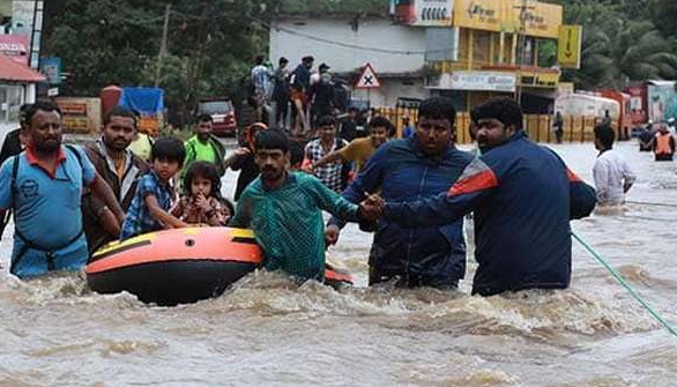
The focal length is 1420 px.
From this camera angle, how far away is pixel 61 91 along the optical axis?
5768 cm

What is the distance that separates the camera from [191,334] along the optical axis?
830 centimetres

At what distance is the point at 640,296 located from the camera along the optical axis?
12190mm

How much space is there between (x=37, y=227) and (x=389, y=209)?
214 centimetres

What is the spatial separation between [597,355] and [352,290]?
5.89 feet

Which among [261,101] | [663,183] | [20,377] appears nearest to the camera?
[20,377]

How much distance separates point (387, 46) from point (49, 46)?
16274 millimetres

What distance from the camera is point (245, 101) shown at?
22863 millimetres

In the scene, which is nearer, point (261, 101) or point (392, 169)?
point (392, 169)

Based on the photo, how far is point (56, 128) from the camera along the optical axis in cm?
839

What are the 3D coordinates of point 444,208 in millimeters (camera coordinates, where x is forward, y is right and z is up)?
(7777, 577, -82)

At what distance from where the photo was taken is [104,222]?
9265 millimetres

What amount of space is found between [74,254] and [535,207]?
2881 millimetres

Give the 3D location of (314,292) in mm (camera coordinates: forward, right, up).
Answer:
(8845, -147, -618)

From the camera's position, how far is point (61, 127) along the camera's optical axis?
8409mm

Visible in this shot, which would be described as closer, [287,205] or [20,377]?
[20,377]

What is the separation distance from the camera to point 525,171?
7745mm

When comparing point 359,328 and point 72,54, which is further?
point 72,54

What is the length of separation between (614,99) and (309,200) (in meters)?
66.5

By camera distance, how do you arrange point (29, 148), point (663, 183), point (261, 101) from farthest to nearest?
point (663, 183), point (261, 101), point (29, 148)

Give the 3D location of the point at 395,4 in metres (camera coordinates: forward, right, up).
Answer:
(65.96, 2.65, 8.79)

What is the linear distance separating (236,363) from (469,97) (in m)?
59.9

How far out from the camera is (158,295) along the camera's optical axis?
29.5 feet
